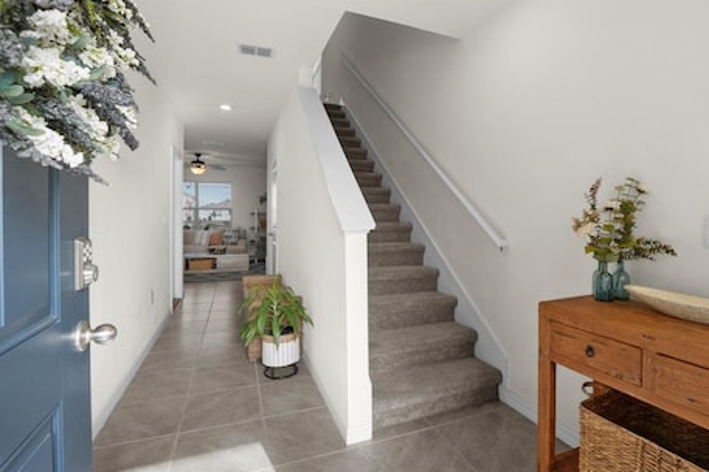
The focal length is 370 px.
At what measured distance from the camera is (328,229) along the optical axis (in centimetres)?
229

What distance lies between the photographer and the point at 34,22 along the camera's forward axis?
53cm

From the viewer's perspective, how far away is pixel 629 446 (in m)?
1.25

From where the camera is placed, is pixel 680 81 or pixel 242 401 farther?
pixel 242 401

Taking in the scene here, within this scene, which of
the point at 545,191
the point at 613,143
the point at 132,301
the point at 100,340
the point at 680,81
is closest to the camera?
the point at 100,340

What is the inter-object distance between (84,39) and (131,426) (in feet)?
7.34

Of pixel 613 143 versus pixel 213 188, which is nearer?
pixel 613 143

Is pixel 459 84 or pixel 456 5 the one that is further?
pixel 459 84

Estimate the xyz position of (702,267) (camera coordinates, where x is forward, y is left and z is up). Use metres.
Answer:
(1.35, -1.33, -0.12)

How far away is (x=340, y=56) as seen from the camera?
5.58 m

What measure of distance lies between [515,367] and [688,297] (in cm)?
116

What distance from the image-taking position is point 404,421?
213cm

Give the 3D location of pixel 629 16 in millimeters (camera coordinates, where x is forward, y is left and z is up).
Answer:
(1562, -1210, 964)

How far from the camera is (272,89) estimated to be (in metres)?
3.65

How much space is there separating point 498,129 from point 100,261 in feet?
8.13

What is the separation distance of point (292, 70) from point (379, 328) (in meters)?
2.25

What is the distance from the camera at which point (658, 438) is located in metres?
1.45

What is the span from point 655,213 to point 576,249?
389 millimetres

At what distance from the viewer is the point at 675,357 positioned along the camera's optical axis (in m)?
1.07

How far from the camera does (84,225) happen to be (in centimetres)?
104

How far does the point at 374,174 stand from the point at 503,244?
2256 millimetres

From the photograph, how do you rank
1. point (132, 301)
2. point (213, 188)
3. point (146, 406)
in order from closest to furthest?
point (146, 406), point (132, 301), point (213, 188)

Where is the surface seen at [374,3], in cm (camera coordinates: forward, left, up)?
(214, -13, 135)
